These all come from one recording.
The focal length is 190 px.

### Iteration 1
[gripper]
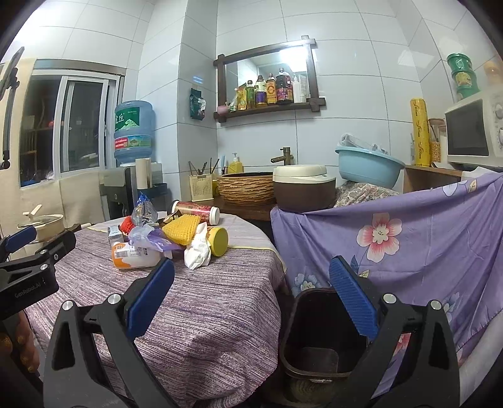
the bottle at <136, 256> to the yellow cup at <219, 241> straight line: 0.198 m
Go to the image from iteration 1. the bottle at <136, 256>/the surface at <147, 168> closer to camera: the bottle at <136, 256>

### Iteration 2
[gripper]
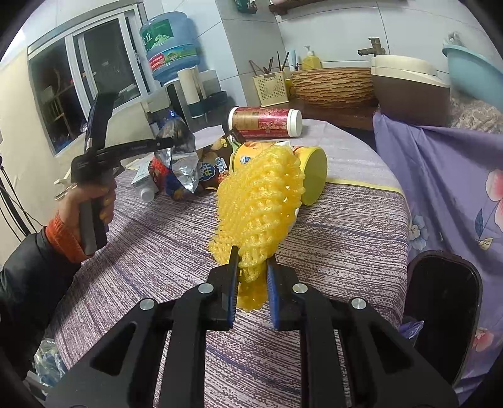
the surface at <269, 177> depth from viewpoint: 0.096 m
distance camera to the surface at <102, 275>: 0.213 m

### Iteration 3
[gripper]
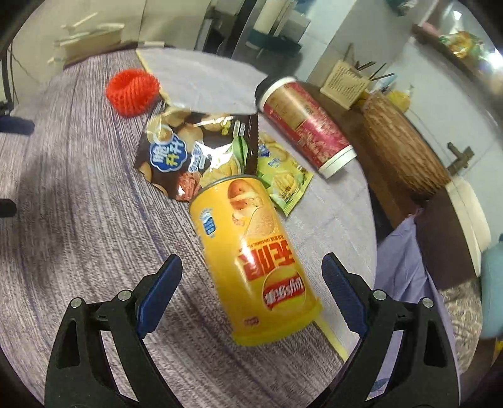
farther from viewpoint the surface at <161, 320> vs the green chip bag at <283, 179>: the green chip bag at <283, 179>

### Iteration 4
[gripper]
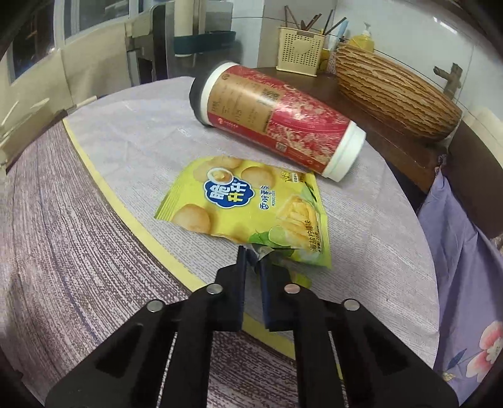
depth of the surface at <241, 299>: 0.073 m
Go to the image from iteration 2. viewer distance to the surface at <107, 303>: 0.172 m
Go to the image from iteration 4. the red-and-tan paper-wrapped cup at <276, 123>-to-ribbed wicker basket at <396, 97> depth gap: 0.092 m
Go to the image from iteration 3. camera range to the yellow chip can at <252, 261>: 0.113 m
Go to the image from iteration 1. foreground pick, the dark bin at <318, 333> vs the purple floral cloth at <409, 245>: the purple floral cloth
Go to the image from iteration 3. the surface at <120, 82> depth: 0.188 m
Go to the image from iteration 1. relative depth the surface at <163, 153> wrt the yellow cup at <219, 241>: 0.660 m
